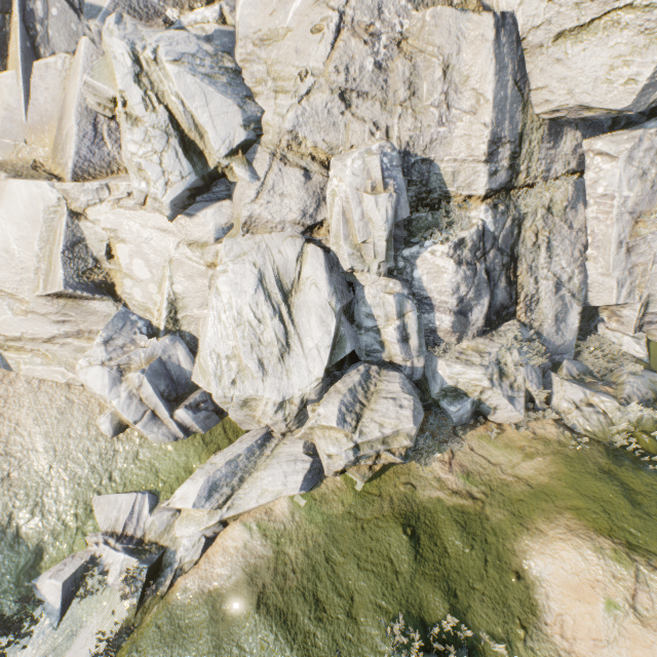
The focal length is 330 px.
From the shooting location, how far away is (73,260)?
11852 millimetres

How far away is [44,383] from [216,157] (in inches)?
419

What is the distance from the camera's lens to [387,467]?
36.1 feet

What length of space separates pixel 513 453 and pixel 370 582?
19.8ft

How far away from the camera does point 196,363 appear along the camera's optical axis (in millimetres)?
12070

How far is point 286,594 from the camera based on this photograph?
877cm

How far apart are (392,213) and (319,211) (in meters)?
2.64

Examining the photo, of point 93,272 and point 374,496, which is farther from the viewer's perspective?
point 93,272

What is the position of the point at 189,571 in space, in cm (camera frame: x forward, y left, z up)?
(977, 414, -722)

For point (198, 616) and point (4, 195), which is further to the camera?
point (4, 195)

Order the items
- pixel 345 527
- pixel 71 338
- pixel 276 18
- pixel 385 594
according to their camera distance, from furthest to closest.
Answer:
1. pixel 71 338
2. pixel 276 18
3. pixel 345 527
4. pixel 385 594

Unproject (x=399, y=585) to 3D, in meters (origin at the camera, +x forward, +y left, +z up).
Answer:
(8.66, -1.88, -6.78)

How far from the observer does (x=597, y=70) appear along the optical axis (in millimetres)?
9984

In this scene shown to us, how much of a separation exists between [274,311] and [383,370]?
4.14m

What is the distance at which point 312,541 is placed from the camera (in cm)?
962

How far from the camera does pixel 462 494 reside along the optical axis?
10219 mm

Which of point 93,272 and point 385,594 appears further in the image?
point 93,272

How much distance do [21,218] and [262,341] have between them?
9.91 metres

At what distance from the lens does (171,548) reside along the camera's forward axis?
10.1 metres

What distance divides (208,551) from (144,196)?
38.7 feet

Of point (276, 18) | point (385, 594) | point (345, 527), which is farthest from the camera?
point (276, 18)

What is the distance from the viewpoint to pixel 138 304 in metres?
12.2

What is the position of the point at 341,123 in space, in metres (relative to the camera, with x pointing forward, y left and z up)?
(11.09, -0.43, 6.92)
